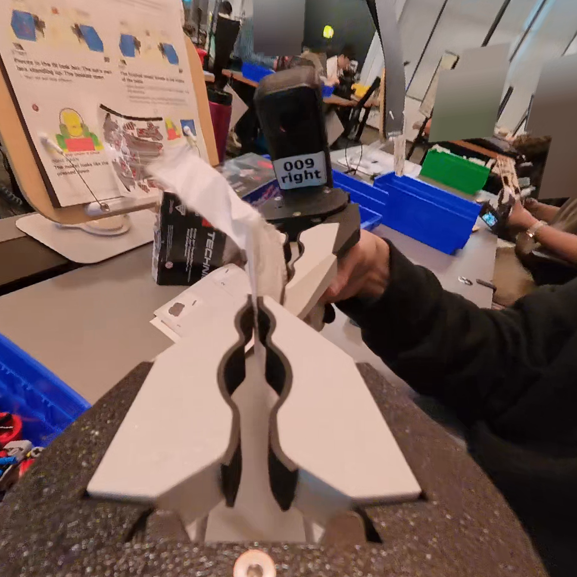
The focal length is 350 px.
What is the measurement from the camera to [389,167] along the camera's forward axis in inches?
68.74

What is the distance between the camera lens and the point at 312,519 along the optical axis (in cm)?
6.9

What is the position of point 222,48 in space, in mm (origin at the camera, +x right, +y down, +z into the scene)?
(-673, -2281, 3682)

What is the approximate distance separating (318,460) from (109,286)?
0.491m

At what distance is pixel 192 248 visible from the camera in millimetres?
501

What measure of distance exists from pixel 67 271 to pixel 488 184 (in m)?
2.151

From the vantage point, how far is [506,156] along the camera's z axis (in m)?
2.741

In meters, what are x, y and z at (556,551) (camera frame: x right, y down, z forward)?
(0.227, 0.227, 0.290)

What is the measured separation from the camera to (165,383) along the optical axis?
0.277 ft

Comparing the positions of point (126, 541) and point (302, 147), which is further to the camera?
point (302, 147)

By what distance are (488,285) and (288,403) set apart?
917 millimetres

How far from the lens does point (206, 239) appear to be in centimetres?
49.9

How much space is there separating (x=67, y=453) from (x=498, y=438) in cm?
46.6

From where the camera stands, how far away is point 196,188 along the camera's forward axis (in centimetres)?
14.4

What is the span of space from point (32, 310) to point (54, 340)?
2.49 inches

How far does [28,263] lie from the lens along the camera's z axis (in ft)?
1.529

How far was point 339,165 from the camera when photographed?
1.503m

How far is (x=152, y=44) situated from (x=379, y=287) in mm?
471

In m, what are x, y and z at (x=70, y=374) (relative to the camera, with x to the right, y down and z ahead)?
(-0.235, 0.093, 0.342)
